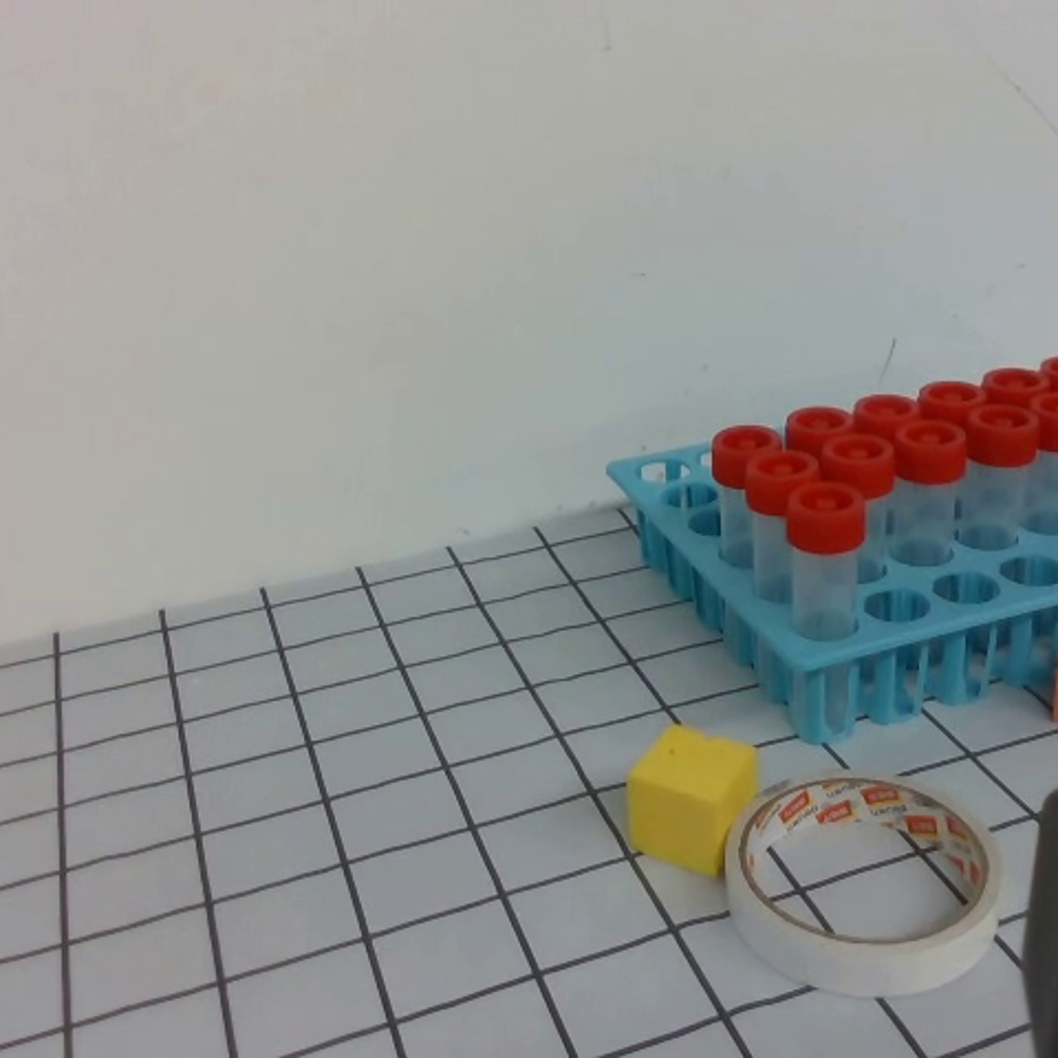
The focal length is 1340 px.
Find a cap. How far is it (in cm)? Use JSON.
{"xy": [827, 508], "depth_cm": 50.6}
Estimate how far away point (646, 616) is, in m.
0.630
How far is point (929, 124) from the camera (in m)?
0.717
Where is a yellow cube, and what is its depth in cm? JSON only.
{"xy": [695, 781], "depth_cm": 46.5}
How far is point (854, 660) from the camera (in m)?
0.519
